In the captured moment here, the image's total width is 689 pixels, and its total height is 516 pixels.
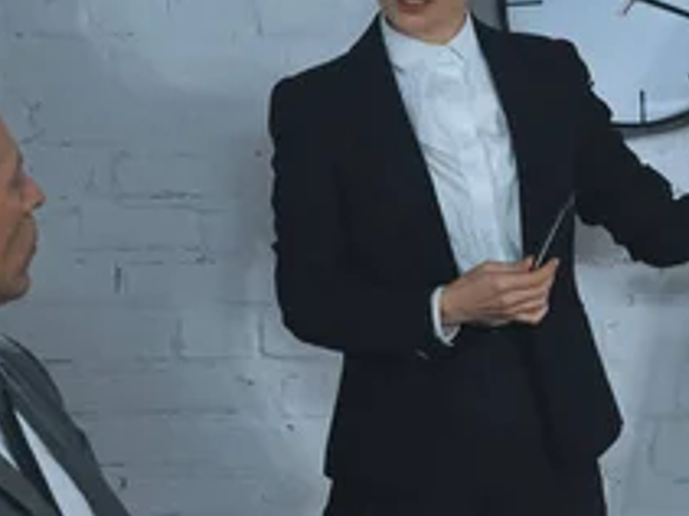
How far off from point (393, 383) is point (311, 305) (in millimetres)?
170

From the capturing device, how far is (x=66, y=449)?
2.74 meters

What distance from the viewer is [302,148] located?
3.94 meters

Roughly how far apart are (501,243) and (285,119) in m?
0.38

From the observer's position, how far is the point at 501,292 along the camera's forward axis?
3.70 meters

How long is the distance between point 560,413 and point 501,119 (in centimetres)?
44

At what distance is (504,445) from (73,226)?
1043mm

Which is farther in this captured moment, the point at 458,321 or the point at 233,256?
the point at 233,256

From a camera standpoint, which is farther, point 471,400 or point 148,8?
point 148,8

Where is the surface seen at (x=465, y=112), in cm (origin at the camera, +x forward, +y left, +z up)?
(393, -18, 21)

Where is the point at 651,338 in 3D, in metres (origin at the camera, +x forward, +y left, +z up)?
(4.40, -0.51, -0.13)

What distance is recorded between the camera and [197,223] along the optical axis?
14.9 feet

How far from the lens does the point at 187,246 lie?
4534mm

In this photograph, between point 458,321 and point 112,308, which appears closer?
point 458,321

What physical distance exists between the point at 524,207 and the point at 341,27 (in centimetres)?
71

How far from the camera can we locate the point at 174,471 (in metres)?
4.56

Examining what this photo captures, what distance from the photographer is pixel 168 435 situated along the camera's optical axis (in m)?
4.56

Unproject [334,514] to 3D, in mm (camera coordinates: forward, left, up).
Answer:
(3964, 14, -378)

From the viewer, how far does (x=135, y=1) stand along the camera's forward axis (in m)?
4.56

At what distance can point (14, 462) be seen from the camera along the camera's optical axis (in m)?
2.64

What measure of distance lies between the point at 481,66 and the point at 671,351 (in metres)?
0.70
